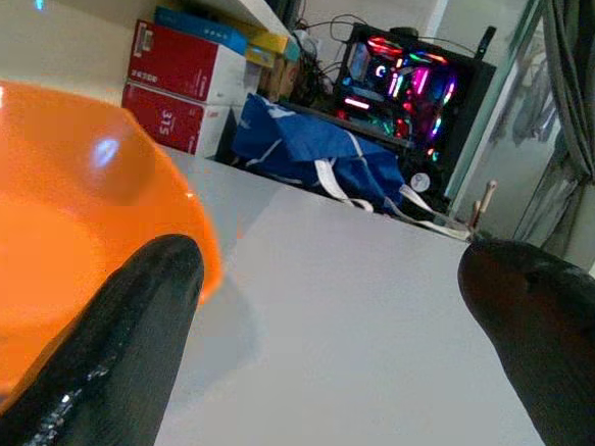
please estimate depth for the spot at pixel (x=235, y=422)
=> Close to 20.8cm.
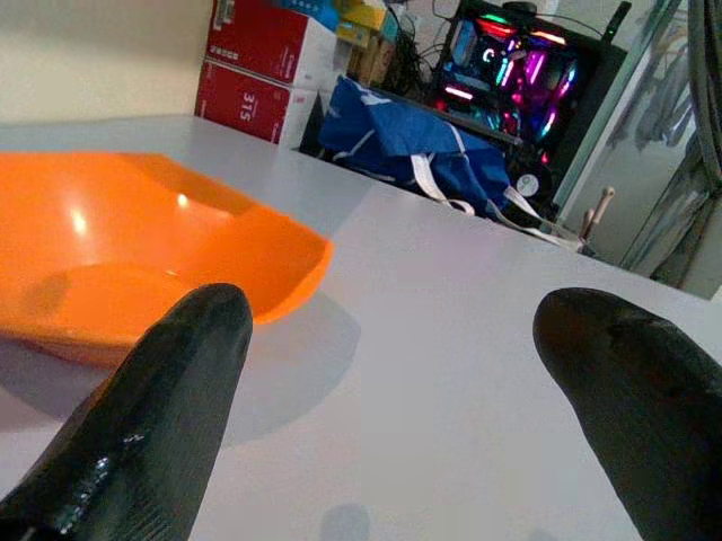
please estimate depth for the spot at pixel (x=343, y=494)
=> Close to 17.9cm.
